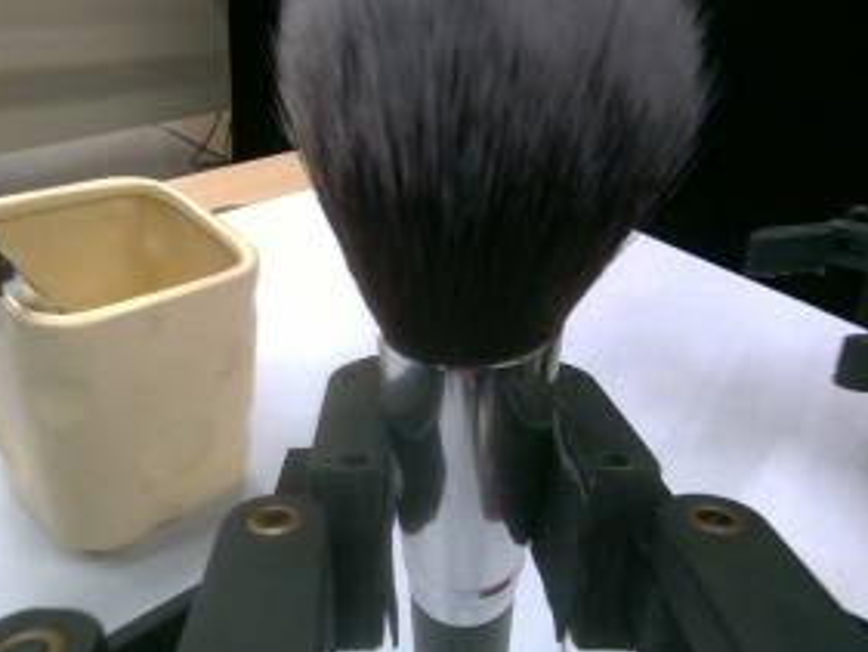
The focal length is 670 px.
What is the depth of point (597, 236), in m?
0.068
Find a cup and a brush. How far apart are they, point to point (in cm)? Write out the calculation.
Cup: at (112, 378), depth ≈ 19.7 cm
Brush: at (495, 115), depth ≈ 5.8 cm
Difference in the image plane ≈ 9.5 cm
Depth difference = 19.7 - 5.8 = 13.9 cm
Distance = √(difference in the image plane² + depth difference²) = √(9.5² + 13.9²) = 16.8 cm
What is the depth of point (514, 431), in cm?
8.2
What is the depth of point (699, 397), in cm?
39.6
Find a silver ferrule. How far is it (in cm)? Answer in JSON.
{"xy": [467, 415], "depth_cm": 8.0}
